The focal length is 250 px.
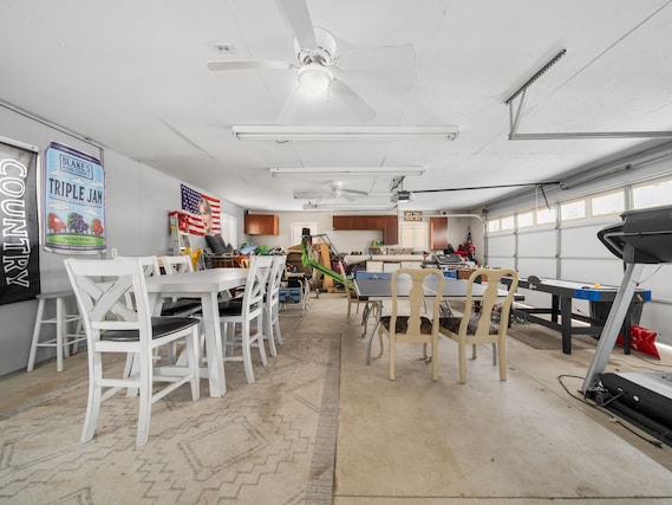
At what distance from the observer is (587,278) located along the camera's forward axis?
442 cm

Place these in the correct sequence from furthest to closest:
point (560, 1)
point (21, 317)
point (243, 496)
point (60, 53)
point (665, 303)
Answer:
point (665, 303) → point (21, 317) → point (60, 53) → point (560, 1) → point (243, 496)

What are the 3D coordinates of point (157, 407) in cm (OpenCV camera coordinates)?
(-136, 119, 197)

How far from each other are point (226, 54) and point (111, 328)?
205cm

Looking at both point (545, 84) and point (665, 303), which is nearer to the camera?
point (545, 84)

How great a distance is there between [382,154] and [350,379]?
3.08 metres

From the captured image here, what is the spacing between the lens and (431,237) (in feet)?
28.0

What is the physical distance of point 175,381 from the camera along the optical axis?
1990 mm

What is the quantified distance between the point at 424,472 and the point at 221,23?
2.92m

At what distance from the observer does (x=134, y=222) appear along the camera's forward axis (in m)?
4.06

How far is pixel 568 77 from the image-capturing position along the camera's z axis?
6.90ft

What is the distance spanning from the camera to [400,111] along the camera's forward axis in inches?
104

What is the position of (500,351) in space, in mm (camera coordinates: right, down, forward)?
(1514, 913, 2307)

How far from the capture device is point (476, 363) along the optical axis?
8.89 feet

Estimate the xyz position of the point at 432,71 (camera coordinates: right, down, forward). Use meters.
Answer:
(0.79, -1.47, 2.05)

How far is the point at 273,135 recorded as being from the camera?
9.45 ft

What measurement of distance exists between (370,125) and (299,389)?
9.22 ft

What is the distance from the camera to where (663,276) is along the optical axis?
3.38 meters

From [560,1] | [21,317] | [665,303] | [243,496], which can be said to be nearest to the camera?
[243,496]

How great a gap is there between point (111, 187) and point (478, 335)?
16.6ft

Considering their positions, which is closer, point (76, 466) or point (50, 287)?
point (76, 466)

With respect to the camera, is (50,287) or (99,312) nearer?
(99,312)

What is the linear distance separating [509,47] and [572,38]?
15.4 inches
